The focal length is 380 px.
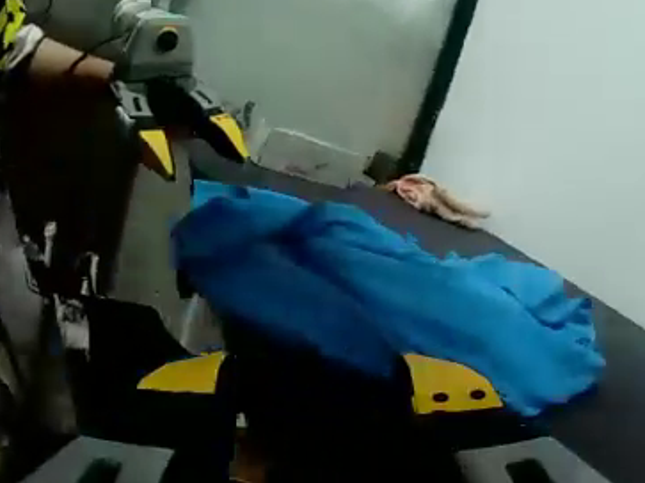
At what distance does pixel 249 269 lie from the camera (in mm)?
199

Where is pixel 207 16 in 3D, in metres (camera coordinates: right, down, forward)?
(-0.286, -0.540, 0.764)

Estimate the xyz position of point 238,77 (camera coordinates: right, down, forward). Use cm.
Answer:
(-21.3, -41.1, 86.6)

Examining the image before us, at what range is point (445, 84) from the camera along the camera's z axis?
3.406 feet

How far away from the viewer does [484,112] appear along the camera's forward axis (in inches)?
35.78

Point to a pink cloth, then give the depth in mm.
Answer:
(439,199), 746 mm

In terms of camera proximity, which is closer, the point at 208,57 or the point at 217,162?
the point at 217,162

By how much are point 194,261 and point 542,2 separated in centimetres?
104.9

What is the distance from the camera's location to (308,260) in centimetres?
19.6

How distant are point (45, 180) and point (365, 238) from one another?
976 mm

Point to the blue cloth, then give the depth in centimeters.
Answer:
(358, 285), 18.2 centimeters

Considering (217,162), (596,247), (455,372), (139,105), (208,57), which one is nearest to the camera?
(455,372)

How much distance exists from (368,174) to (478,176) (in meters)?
0.349

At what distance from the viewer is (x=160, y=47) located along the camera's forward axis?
300mm

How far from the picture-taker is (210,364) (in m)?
0.104

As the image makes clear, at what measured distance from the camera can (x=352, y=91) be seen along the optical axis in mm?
990

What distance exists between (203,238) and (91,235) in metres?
0.913

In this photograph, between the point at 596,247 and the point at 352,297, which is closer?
the point at 352,297

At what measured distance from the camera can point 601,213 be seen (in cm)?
59.4
